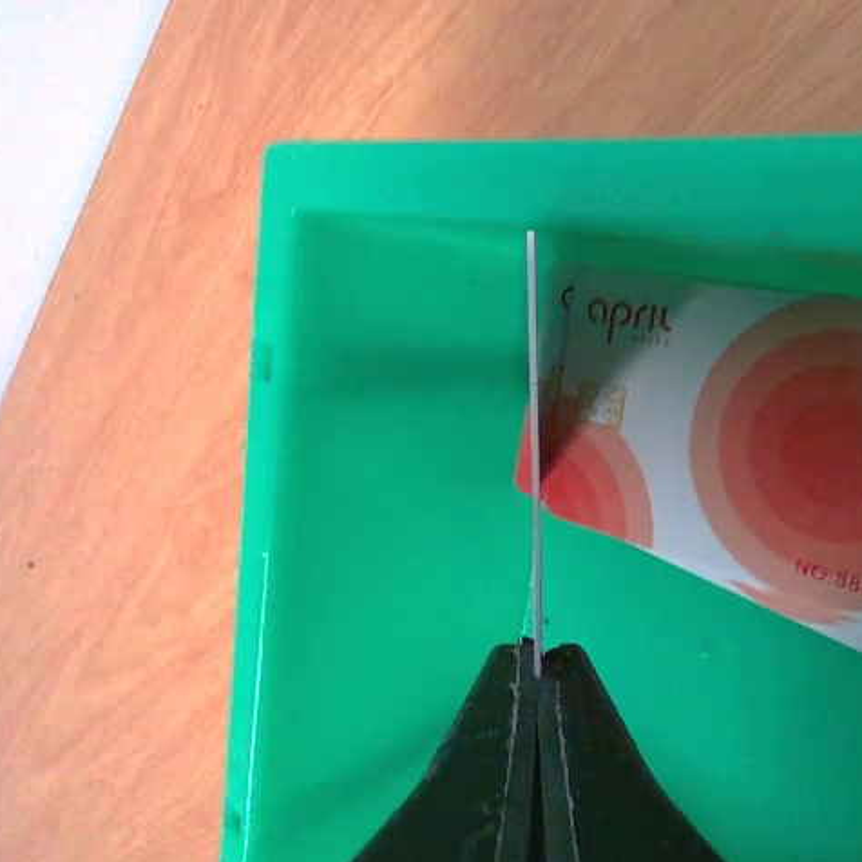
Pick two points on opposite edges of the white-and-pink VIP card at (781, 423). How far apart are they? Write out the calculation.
Actual size ≈ 5.7 cm
Opposite edges: (728, 589), (823, 297)
Apparent size = √((823 − 728)² + (589 − 297)²) = 307 px
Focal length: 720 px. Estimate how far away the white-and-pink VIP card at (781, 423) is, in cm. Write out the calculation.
Depth = focal length × actual size ÷ apparent size = 720 × 5.7 ÷ 307 = 13.4 cm
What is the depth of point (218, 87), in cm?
26.0
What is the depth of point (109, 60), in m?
0.290
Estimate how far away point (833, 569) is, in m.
0.125
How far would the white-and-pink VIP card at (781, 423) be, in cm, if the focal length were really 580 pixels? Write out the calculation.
Depth = focal length × actual size ÷ apparent size = 580 × 5.7 ÷ 307 = 10.8 cm
